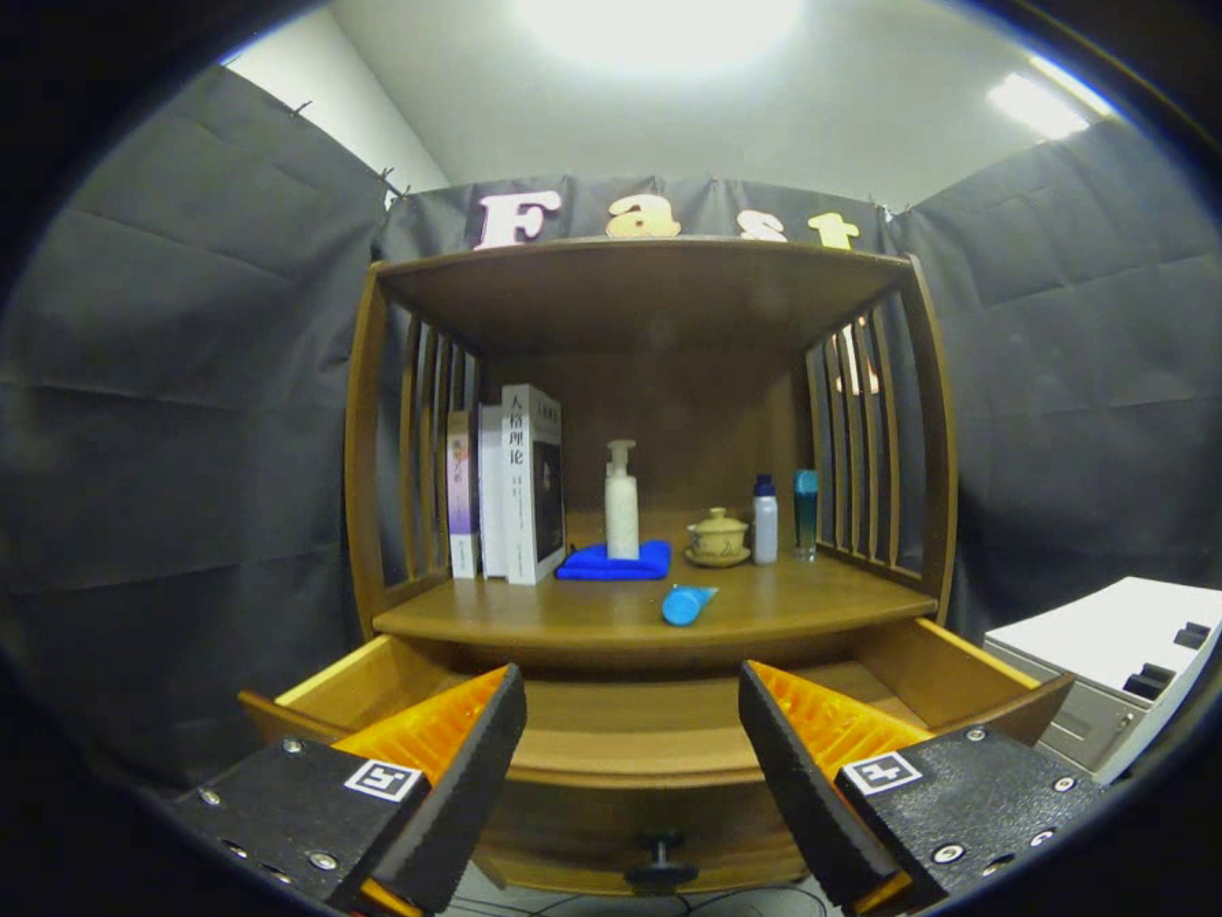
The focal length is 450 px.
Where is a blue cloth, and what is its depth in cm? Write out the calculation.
Position in the image: (585, 564)
Edges: (563, 562), (668, 559)
Span in the image = sqrt((668 - 563)^2 + (562 - 559)^2) = 105 px
Real span: about 13.2 cm
Depth = focal length * real span / span in the image = 450 * 13.2 / 105 = 56.6 cm
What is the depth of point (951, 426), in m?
0.335
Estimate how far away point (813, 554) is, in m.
0.603
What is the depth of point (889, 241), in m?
1.200
